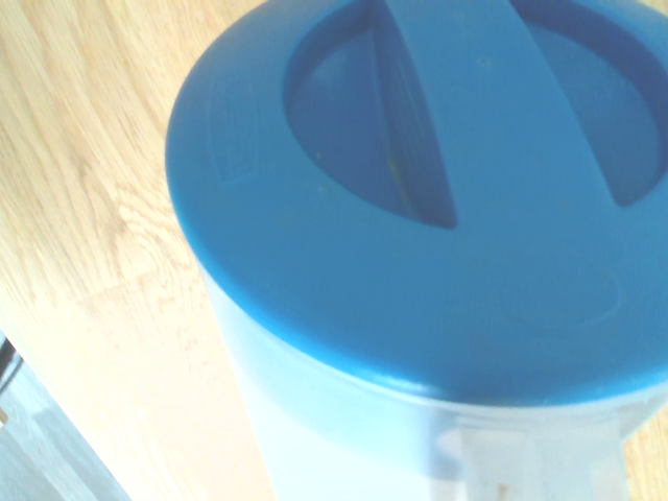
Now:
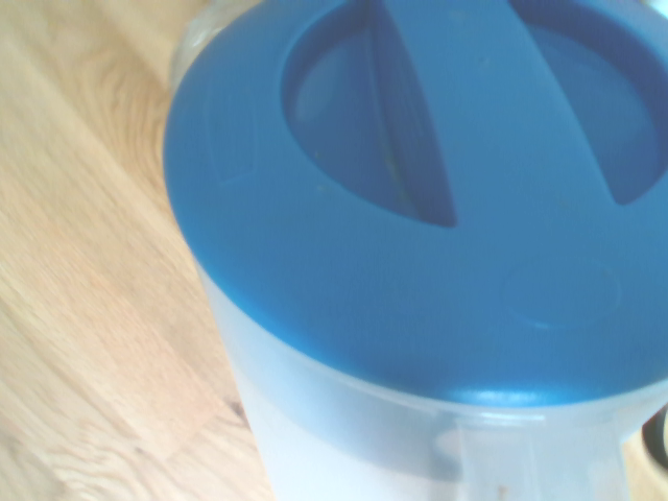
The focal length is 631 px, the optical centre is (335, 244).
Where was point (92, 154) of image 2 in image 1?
out of view
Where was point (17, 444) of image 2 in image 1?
[89, 169]
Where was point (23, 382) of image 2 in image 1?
[108, 107]
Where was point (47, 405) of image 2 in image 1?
[128, 140]
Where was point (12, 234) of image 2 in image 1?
out of view
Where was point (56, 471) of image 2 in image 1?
[123, 208]
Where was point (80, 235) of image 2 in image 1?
out of view
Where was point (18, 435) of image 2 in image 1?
[92, 161]
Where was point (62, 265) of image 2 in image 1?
out of view
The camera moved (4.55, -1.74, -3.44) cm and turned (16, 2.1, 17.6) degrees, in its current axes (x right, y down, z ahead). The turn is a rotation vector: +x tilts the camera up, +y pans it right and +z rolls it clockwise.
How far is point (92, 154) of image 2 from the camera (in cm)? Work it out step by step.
Same point in image 1: out of view, so can't triangulate
Depth ≈ 36.6 cm
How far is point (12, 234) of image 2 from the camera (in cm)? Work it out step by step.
Same point in image 1: out of view, so can't triangulate
Depth ≈ 36.1 cm
